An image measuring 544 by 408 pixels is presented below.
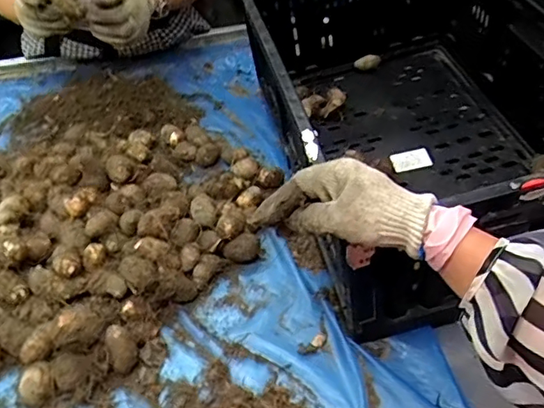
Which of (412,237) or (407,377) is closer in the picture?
(412,237)

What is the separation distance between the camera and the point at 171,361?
0.655 metres

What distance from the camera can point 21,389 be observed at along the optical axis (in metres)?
0.609

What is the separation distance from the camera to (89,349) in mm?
626

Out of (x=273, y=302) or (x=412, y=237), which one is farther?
(x=273, y=302)

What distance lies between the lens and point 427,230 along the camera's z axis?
438 mm

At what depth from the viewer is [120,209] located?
74.4cm

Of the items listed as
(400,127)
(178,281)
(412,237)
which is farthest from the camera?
(400,127)

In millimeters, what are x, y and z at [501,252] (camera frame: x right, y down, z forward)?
(185, 39, 421)

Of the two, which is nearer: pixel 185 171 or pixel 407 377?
pixel 407 377

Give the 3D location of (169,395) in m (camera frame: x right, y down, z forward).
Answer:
(-0.121, 0.226, 0.623)

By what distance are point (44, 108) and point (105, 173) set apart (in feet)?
1.045

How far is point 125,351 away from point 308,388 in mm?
222

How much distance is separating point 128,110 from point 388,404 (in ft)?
2.236

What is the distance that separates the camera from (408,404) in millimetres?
591

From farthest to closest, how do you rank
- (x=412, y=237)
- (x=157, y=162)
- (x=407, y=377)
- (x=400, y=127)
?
(x=400, y=127)
(x=157, y=162)
(x=407, y=377)
(x=412, y=237)

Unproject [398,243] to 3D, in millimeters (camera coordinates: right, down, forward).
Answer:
(109, 34, 455)

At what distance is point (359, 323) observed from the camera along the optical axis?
0.627 m

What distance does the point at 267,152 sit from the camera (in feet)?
3.012

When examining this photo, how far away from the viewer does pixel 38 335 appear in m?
0.618

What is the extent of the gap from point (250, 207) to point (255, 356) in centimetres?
23.6

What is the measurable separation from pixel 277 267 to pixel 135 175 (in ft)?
0.845

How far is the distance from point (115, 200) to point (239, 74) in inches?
17.74
